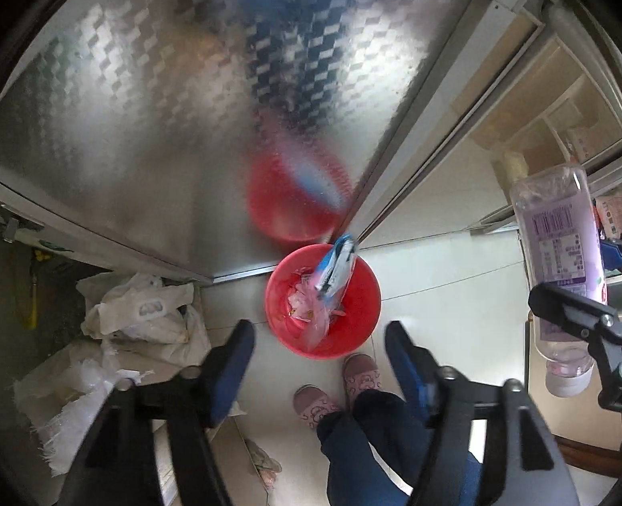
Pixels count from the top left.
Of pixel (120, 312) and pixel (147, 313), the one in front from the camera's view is pixel (120, 312).
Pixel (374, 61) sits 9.6 cm from the camera.
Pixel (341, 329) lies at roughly 55.1 cm from the camera.
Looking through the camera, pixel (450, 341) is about 66.2 cm away.
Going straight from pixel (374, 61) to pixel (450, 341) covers 80.1 cm.
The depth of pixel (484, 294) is 71.2 cm.
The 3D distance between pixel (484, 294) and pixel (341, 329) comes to 57.6 cm.
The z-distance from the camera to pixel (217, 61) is 7.9 cm.
